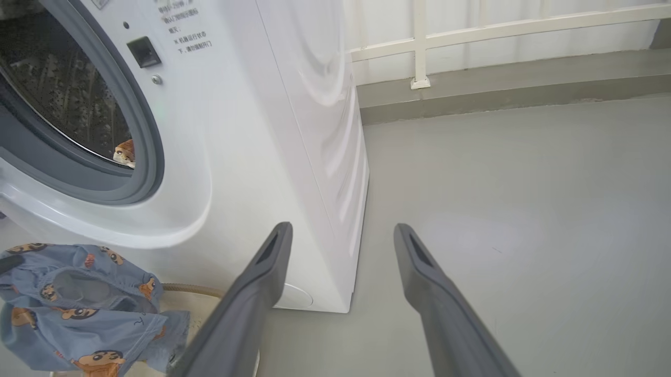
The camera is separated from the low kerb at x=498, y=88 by 648 mm.
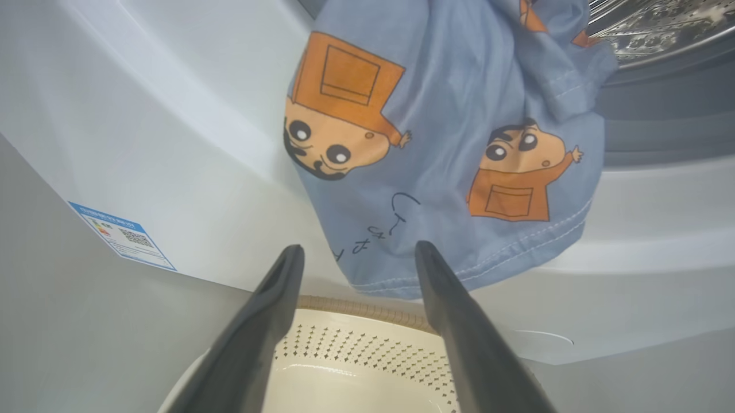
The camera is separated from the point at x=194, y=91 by 132 mm.
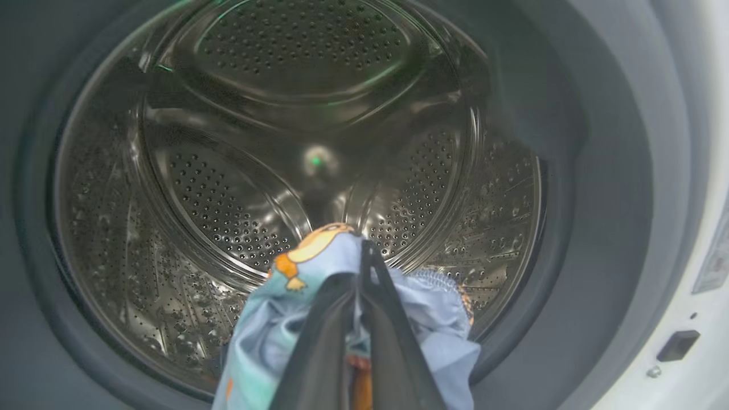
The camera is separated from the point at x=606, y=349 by 142 mm.
